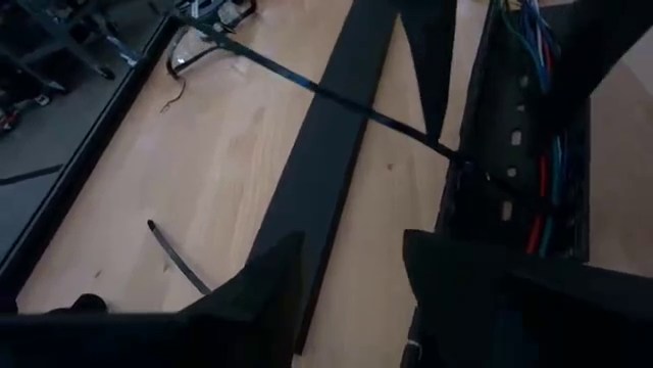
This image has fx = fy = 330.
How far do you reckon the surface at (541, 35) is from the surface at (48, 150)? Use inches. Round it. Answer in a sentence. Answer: distance from the surface at (541, 35) to the surface at (48, 150) is roughly 116 inches
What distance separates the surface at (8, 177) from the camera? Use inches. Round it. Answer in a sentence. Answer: The surface at (8, 177) has a depth from the camera of 89 inches.
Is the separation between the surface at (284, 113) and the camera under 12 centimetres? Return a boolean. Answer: false
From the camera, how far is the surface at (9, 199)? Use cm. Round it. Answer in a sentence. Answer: The distance between the lens and the surface at (9, 199) is 208 centimetres.
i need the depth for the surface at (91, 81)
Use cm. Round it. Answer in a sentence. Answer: The camera is separated from the surface at (91, 81) by 276 centimetres.
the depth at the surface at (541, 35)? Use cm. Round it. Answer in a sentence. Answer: The distance from the camera to the surface at (541, 35) is 20 centimetres.
